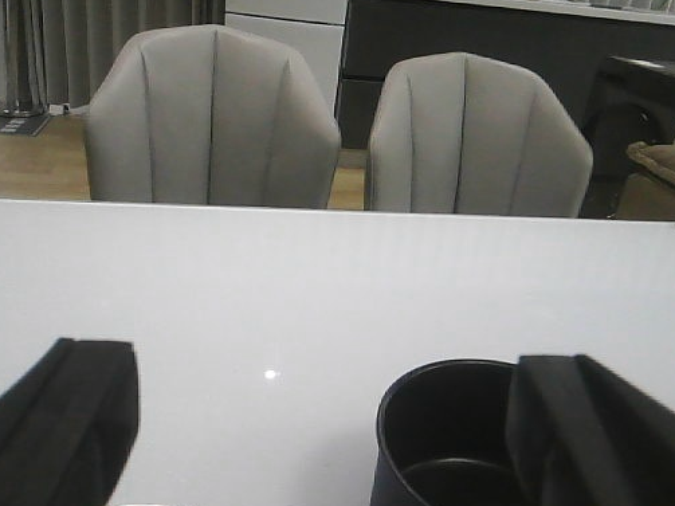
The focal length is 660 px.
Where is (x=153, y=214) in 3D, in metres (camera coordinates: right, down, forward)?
(-0.236, -0.050, 0.843)

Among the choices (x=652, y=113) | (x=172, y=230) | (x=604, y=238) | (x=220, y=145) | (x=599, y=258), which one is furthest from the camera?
(x=652, y=113)

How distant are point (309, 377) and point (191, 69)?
868 millimetres

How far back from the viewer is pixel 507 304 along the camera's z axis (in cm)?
73.9

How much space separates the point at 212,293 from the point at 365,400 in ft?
0.712

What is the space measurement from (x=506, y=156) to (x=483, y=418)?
0.994 metres

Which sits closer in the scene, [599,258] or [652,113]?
[599,258]

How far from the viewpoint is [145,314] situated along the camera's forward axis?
63.1cm

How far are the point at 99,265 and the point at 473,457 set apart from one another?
435mm

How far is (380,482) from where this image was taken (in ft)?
1.272

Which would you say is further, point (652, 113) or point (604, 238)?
point (652, 113)

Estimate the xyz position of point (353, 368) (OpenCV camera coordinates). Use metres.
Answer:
(0.014, 0.103, 0.591)

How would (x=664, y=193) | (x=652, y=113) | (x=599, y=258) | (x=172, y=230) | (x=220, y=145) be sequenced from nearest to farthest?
(x=172, y=230), (x=599, y=258), (x=220, y=145), (x=664, y=193), (x=652, y=113)

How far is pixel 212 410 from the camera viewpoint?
20.42 inches

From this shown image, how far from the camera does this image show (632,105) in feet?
6.918

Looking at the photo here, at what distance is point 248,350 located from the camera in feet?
1.959

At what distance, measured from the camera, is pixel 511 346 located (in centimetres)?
65.9

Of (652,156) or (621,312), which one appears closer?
(621,312)

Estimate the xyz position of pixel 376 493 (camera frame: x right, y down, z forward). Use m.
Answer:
(0.023, 0.144, 0.401)

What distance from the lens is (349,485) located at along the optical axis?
463 millimetres

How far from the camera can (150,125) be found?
1232mm

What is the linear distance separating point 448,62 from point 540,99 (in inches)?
7.97

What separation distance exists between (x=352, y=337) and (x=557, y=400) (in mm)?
544
